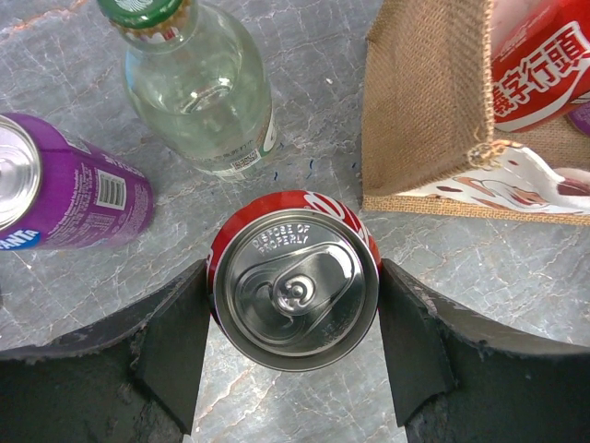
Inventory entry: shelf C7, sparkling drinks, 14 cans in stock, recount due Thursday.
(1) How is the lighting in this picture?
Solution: Bright and fairly even
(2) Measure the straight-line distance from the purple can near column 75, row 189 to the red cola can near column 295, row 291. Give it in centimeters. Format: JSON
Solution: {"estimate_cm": 12.1}
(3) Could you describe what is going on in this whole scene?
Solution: A black two-fingered gripper is around a red can, seen from above on a grey, veined surface. A clear glass bottle with a green cap and a purple can are nearby. On the right is a woven, burlap-like container with a red item inside.
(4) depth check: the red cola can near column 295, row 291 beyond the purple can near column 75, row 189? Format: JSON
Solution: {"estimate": false}
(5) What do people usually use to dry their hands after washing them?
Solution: A towel
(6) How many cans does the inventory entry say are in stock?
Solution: The entry lists 14 cans in stock.
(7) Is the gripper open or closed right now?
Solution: Its fingers are partly open, closed around the sides of a can.
